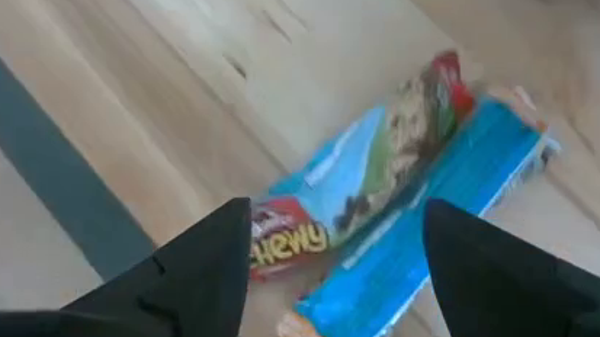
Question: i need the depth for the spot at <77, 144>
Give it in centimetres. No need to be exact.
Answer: 21 centimetres or so.

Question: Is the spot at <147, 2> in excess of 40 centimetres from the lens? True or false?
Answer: false

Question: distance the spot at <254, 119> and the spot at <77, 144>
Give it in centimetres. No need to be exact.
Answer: 8 centimetres or so.

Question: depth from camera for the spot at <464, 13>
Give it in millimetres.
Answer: 215 millimetres from the camera.

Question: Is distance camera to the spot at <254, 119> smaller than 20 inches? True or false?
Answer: true

